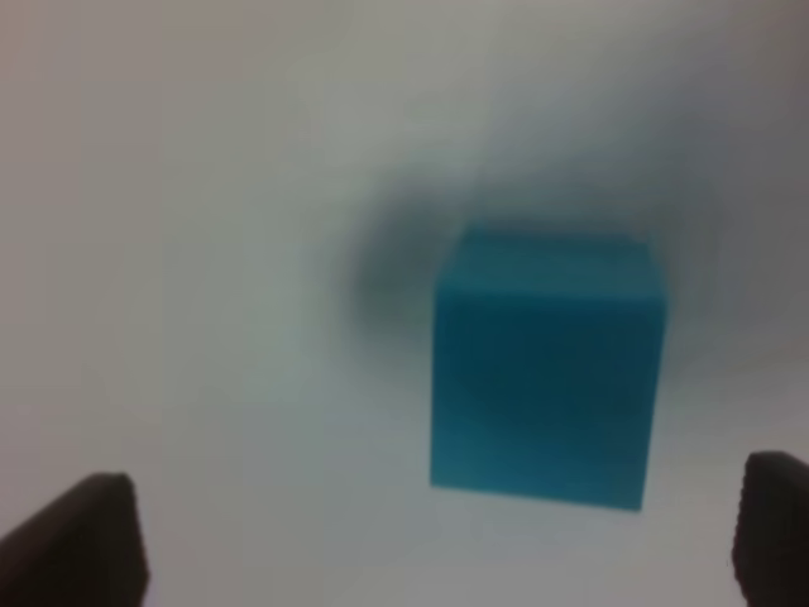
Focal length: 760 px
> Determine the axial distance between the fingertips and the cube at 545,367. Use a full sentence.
Depth-wise, along the approach, the cube at 545,367 lies in front of the fingers by 2.1 cm.
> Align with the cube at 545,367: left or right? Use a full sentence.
To reach the cube at 545,367, the hand has to go right.
